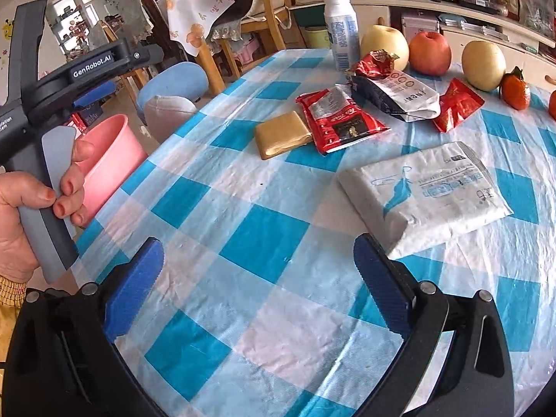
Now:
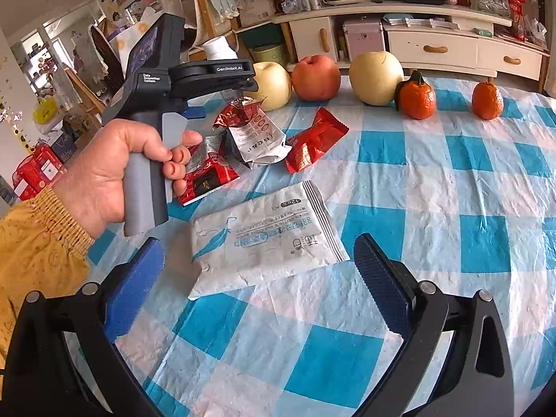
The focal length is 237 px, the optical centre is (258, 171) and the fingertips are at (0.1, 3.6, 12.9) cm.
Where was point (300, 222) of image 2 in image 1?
[473, 176]
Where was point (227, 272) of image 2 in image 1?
[435, 222]
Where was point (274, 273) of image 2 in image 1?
[474, 223]
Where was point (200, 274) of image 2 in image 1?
[407, 227]
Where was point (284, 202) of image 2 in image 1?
[453, 157]
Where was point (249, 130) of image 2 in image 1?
[391, 84]
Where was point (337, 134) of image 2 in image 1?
[475, 104]
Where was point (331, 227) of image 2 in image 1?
[494, 184]
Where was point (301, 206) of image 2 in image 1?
[468, 162]
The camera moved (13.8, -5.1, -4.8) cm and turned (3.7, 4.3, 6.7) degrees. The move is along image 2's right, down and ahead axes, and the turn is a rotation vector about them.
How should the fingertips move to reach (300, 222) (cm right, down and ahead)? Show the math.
Same point in image 1: (473, 176)
Lens distortion: too large to triangulate
Depth by eye ≈ 20.1 cm
Right of the camera ≈ 3.7 cm
Down from the camera ≈ 4.4 cm
Offset = (right, down, depth) − fingertips = (3.7, 4.4, 20.1) − (0.1, 3.6, 12.9) = (3.6, 0.8, 7.2) cm
Between the fingers? no
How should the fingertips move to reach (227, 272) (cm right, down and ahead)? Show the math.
Same point in image 1: (435, 222)
Lens distortion: too large to triangulate
Depth by eye ≈ 17.9 cm
Right of the camera ≈ -2.5 cm
Down from the camera ≈ 8.1 cm
Offset = (right, down, depth) − fingertips = (-2.5, 8.1, 17.9) − (0.1, 3.6, 12.9) = (-2.6, 4.5, 5.0) cm
Between the fingers? no
